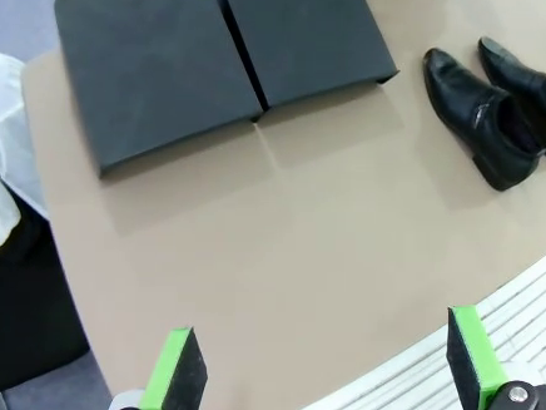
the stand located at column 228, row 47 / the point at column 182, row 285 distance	30 cm
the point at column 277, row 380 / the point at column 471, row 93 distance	51 cm
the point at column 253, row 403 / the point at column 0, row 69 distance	74 cm
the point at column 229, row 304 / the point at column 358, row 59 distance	38 cm
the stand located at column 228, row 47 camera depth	56 cm
